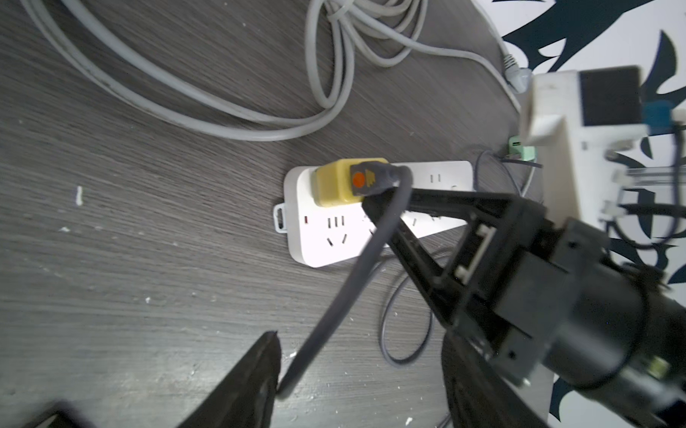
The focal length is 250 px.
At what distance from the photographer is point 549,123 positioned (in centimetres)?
12.8

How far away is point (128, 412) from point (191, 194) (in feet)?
0.419

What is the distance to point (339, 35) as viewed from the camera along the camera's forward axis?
0.209 m

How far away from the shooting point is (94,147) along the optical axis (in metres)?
0.145

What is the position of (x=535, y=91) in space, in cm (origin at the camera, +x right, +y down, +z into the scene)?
(10.3, -6.1, 12.8)

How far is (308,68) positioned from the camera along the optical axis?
0.185 m

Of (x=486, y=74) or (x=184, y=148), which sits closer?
(x=184, y=148)

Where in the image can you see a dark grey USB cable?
[341,299]

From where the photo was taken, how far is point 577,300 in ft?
0.327

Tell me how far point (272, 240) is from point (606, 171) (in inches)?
8.19

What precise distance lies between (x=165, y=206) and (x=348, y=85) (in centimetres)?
16.2

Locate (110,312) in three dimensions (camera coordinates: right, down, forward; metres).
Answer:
(-0.133, 0.053, 0.156)

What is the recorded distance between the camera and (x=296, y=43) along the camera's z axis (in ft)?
0.646

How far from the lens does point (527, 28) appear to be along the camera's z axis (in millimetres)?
365

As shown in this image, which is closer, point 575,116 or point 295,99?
point 575,116

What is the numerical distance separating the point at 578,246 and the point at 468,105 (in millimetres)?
301

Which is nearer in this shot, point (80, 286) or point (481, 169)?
point (80, 286)

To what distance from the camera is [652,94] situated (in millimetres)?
404
